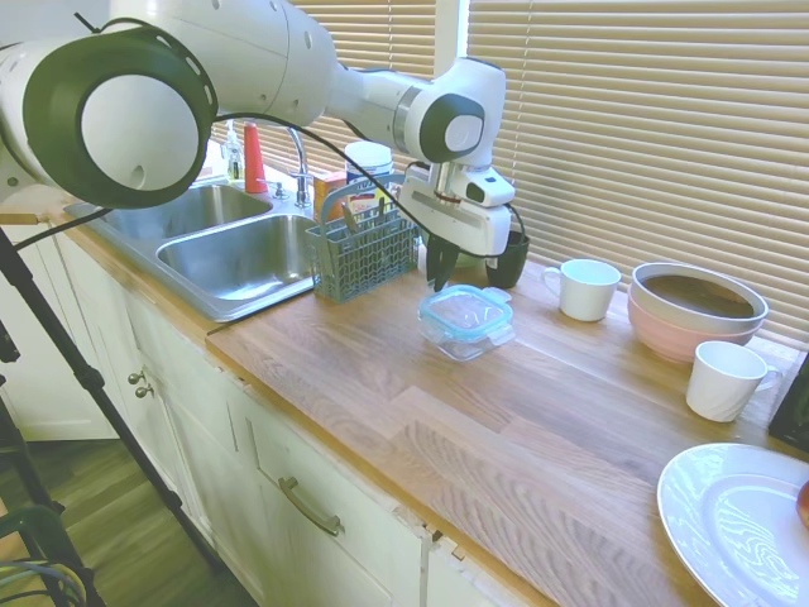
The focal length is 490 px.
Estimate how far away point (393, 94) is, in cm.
61.6
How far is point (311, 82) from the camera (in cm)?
42.8
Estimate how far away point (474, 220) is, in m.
0.719
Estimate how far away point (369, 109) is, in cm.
63.9
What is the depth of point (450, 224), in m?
0.751
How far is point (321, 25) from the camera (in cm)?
43.4
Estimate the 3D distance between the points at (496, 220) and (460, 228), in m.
0.067
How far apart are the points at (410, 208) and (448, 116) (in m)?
0.233
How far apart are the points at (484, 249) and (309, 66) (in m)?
0.377
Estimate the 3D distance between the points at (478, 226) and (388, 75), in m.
0.237
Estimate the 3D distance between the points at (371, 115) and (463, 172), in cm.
14.8
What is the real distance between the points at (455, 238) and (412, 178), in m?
0.123
